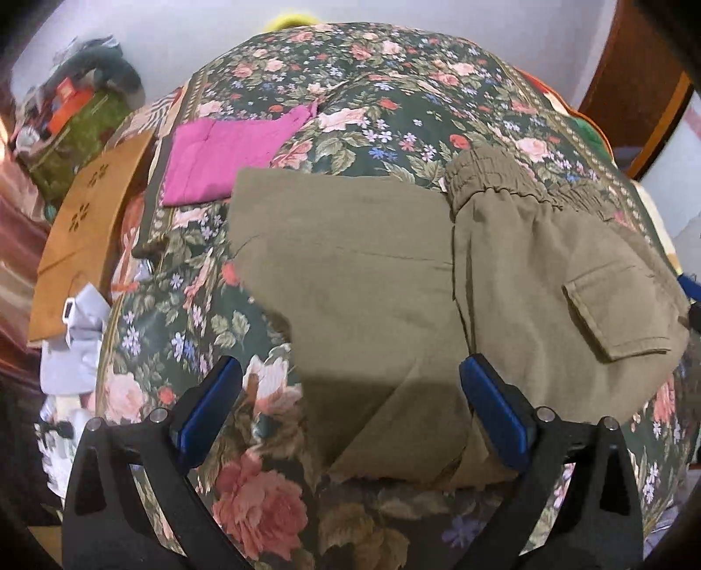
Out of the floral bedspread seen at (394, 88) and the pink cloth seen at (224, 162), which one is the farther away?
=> The pink cloth.
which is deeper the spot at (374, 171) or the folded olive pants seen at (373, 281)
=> The spot at (374, 171).
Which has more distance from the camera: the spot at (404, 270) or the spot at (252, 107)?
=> The spot at (252, 107).
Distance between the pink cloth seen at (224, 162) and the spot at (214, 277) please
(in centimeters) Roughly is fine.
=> Roughly 23 cm.
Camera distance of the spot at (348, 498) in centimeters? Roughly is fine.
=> Roughly 8 cm.
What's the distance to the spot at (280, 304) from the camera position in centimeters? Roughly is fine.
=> Roughly 13 cm.
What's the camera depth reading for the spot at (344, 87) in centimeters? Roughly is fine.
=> Roughly 33 cm.
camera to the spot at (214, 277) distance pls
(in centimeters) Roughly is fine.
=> Roughly 18 cm.
